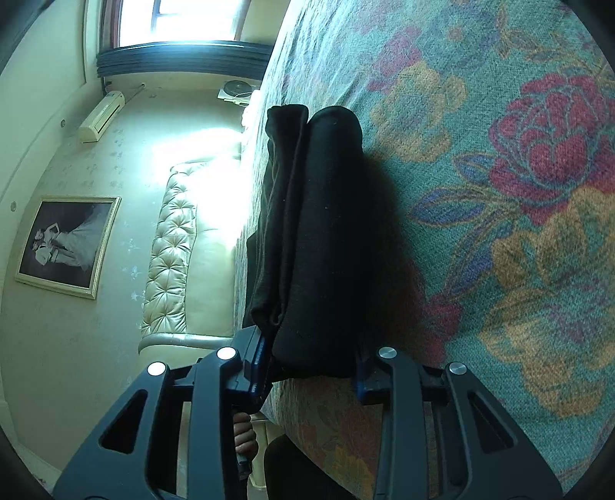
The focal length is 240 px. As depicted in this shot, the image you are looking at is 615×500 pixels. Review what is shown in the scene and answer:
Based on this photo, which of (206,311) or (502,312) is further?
(206,311)

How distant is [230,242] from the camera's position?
1.294 m

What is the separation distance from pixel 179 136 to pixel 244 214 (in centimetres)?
153.4

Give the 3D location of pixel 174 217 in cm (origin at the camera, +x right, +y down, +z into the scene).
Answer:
(-86.7, -20.7, 134.2)

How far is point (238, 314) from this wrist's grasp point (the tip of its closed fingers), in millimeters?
921

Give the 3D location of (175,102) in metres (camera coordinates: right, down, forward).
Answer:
(-1.578, -1.741, 2.073)

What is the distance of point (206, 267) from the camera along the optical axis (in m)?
1.217

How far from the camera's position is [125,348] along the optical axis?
3.572ft

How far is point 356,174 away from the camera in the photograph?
0.117 m

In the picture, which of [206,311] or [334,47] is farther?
[206,311]

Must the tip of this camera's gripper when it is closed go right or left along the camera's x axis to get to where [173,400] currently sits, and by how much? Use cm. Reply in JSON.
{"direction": "left", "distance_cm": 4.8}

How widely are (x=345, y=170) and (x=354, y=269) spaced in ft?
0.160

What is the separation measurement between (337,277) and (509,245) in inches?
2.81

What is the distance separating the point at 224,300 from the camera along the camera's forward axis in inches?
45.38

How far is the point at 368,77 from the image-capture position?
15.6 centimetres

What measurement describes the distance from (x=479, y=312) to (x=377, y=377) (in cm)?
5.0

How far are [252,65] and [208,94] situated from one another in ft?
2.101

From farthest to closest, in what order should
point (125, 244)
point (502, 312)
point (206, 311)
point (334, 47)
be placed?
point (125, 244)
point (206, 311)
point (334, 47)
point (502, 312)

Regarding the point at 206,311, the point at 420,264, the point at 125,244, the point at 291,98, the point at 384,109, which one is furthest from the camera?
the point at 125,244

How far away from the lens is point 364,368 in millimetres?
77

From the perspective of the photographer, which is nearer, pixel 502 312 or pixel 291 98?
pixel 502 312

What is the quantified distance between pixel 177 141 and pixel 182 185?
2.608 feet

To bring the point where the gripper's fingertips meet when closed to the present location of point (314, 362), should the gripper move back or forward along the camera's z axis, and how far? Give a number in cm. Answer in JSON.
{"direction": "back", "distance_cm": 4.7}

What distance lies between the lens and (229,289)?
1.185m

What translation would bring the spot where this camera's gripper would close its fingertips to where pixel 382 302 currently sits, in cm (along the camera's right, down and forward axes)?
(4.4, -0.4, 0.9)

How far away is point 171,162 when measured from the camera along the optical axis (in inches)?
67.76

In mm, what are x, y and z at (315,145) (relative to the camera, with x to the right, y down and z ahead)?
(4, -54, 114)
